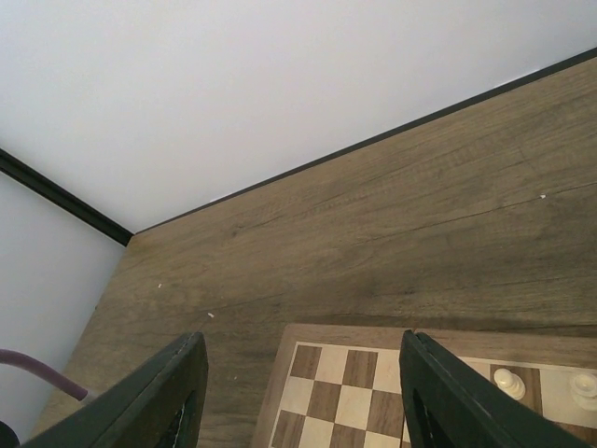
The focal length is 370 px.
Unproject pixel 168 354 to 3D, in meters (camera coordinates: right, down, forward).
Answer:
(-0.027, 0.028, 0.077)

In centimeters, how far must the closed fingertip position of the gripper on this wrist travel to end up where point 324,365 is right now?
26.3

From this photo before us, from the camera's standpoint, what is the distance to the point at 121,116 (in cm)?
61.0

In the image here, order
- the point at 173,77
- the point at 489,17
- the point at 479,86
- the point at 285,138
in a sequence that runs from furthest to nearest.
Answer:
the point at 285,138 → the point at 173,77 → the point at 479,86 → the point at 489,17

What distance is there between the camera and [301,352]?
36.1 centimetres

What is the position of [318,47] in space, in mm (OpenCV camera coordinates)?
(28, -227, 466)

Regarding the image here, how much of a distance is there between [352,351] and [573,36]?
1.409ft

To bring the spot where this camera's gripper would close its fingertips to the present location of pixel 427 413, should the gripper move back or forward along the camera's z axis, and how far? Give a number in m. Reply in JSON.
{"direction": "back", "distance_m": 0.017}

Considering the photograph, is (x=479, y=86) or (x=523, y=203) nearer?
(x=523, y=203)

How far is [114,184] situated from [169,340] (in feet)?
1.28

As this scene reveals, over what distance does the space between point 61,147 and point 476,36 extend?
724 mm

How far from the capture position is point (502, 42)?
42.7 centimetres

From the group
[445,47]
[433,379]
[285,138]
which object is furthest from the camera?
[285,138]

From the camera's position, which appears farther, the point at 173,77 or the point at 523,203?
the point at 173,77

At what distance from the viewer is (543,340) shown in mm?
248

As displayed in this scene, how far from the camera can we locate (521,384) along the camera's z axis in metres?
0.24

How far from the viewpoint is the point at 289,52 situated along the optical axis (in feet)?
1.57

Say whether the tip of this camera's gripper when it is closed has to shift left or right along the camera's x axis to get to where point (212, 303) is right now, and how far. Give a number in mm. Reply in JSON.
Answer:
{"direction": "left", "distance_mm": 126}

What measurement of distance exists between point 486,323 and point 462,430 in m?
0.28

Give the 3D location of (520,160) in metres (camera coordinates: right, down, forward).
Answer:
(0.229, -0.065, 0.368)

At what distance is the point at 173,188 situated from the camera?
742 mm

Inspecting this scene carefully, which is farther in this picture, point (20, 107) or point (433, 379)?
point (20, 107)

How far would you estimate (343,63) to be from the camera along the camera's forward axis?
477 millimetres

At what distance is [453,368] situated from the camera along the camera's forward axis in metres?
0.07

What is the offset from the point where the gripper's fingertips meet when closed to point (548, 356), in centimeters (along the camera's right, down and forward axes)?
(16.8, 5.4, 14.6)

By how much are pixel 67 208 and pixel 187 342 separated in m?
0.88

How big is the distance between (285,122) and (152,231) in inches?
16.92
